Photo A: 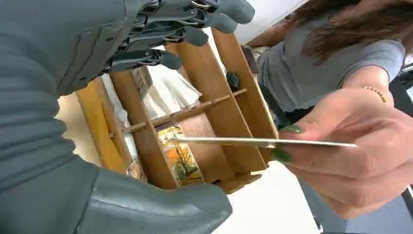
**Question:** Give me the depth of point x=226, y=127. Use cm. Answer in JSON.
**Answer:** {"value_cm": 36.2}

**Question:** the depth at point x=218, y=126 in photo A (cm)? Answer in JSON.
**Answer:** {"value_cm": 37.2}

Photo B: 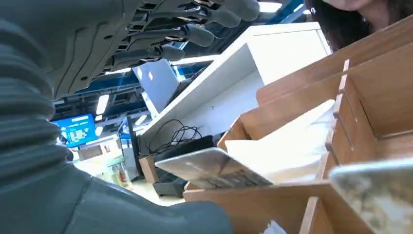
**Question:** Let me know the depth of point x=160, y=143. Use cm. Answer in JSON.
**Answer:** {"value_cm": 103.1}

